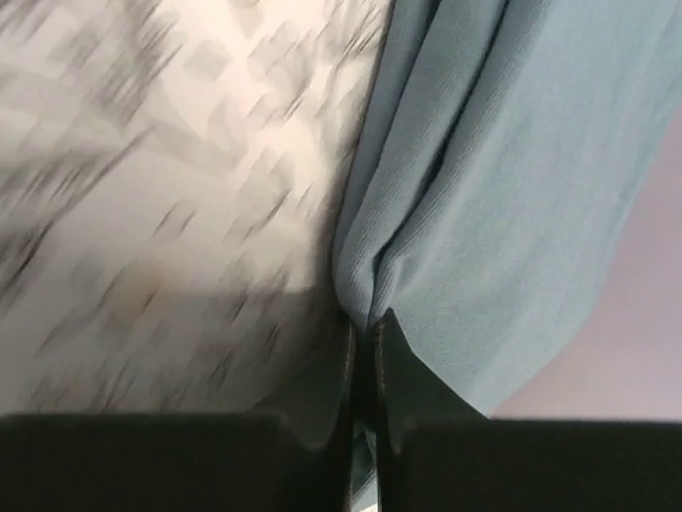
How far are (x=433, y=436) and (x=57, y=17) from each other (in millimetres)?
65

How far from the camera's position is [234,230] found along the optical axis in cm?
10.5

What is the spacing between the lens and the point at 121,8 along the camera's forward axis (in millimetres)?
71

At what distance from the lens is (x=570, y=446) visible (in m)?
0.032

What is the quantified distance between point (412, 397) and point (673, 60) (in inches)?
12.11

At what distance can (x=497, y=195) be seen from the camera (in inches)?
6.61

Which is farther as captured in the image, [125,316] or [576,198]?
[576,198]

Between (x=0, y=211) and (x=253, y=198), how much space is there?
4.5 centimetres

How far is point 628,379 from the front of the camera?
1.280 ft

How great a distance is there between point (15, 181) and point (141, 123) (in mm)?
19

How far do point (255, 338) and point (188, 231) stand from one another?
3.7cm

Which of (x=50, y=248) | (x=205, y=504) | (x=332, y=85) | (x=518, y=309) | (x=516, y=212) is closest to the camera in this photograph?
(x=205, y=504)

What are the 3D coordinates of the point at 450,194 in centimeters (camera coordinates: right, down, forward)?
(2.7, -1.5, 13.3)

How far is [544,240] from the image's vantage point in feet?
0.729

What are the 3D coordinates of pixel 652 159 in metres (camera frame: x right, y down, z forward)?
(0.212, -0.066, 0.356)

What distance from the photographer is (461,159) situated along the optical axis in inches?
5.18

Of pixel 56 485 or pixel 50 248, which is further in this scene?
pixel 50 248

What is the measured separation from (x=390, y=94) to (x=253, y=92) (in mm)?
40

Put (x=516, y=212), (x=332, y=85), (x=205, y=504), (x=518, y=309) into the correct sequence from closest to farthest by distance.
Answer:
(x=205, y=504) → (x=332, y=85) → (x=516, y=212) → (x=518, y=309)

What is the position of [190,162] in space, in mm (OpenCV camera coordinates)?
(-25, -15, 90)

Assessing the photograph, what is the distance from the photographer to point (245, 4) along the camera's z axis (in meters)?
0.086

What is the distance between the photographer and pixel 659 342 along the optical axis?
0.377m

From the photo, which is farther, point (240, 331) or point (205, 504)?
point (240, 331)
